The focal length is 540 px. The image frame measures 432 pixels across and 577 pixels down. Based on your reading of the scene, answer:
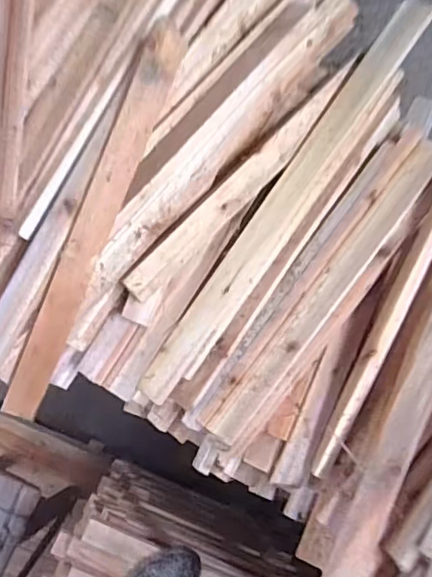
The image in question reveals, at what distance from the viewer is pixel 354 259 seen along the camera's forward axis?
765 millimetres

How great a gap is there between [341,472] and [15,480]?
30.82 inches

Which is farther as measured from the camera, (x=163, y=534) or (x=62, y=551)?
(x=163, y=534)

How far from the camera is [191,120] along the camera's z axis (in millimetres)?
710

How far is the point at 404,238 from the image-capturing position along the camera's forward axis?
2.586ft

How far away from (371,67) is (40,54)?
42.0 cm

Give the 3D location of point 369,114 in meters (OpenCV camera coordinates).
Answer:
(0.200, -0.226, 0.759)

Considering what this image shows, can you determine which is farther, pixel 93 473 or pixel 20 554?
pixel 93 473

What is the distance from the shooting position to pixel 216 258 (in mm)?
775

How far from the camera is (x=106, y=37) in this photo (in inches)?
26.15

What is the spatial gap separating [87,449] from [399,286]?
4.218 ft

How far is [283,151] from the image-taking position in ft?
2.484

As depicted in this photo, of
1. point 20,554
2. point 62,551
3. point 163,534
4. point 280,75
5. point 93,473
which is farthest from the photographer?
point 93,473

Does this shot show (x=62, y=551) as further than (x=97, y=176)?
Yes

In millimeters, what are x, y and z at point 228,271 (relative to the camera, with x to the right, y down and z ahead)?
(16, -22, 745)

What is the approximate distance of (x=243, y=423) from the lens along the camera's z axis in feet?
2.442

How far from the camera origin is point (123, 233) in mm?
684

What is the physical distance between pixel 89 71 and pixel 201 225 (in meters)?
0.224

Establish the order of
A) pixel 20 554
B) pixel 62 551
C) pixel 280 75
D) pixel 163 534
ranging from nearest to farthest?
pixel 280 75 → pixel 62 551 → pixel 163 534 → pixel 20 554

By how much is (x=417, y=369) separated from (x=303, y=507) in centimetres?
27.9

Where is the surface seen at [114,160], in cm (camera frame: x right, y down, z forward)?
(-12.0, -14.9, 65.0)

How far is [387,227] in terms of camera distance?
76.8 centimetres

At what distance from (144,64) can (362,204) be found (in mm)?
346
